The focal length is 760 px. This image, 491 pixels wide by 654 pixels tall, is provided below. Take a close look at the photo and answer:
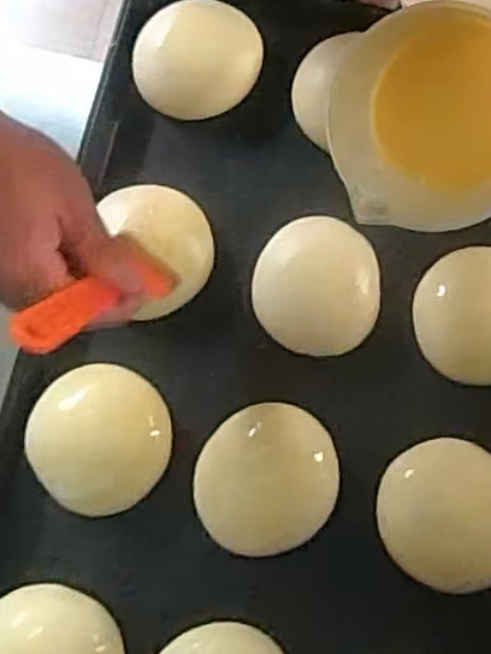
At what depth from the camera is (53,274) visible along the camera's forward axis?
40.4 cm

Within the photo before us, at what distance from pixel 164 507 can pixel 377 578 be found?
0.161 meters

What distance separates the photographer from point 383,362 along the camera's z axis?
0.576 metres

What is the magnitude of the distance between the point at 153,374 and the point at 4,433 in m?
0.110

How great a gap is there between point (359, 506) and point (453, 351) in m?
0.132

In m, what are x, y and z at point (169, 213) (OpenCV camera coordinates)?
(-0.056, -0.087, 0.573)

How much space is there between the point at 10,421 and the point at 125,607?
155mm

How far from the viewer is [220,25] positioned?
568mm

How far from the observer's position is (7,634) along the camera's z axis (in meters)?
0.581

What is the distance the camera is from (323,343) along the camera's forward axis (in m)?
0.574

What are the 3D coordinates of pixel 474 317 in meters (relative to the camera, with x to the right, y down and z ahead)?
(0.174, -0.008, 0.564)

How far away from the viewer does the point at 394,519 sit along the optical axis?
1.877ft

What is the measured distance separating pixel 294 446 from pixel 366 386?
0.225ft

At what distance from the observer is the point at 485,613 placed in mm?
563

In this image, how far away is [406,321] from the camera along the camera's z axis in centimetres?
57.6

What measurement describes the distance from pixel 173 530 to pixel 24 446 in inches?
4.82

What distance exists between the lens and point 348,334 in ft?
1.875

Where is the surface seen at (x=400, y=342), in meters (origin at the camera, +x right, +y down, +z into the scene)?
(0.119, 0.010, 0.577)
